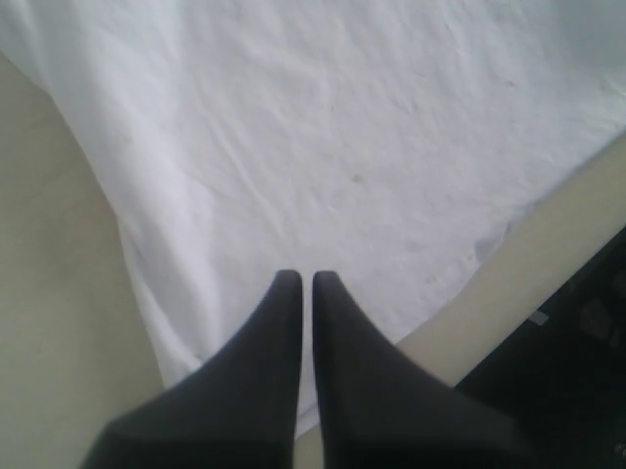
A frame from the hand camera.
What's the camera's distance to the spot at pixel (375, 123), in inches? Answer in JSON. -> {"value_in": 11.3}
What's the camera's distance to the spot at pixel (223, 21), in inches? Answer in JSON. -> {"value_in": 10.7}
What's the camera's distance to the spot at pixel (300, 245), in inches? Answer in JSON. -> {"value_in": 10.7}
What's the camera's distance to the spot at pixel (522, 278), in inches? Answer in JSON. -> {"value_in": 12.3}
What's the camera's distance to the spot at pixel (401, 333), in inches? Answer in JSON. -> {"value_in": 10.8}
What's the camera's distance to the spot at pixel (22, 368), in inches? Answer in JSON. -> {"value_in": 9.2}
